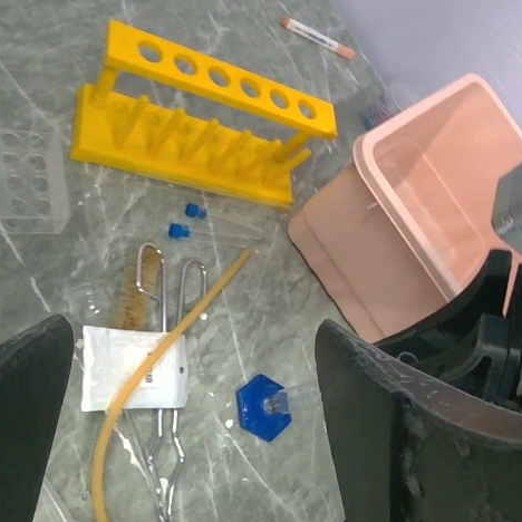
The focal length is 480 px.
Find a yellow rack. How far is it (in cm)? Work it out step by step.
Pixel: (142, 138)
Opposite edges: (181, 183), (226, 64)
Size in the image = √((226 − 181)² + (183 − 64)²) = 127 px
Physical size ≈ 11.4 cm
Distance = focal length × physical size ÷ size in the image = 480 × 11.4 ÷ 127 = 43.1 cm
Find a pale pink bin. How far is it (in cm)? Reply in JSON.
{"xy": [395, 239], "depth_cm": 39.5}
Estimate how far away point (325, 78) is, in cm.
65.3
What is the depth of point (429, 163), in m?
0.617
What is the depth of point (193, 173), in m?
0.468
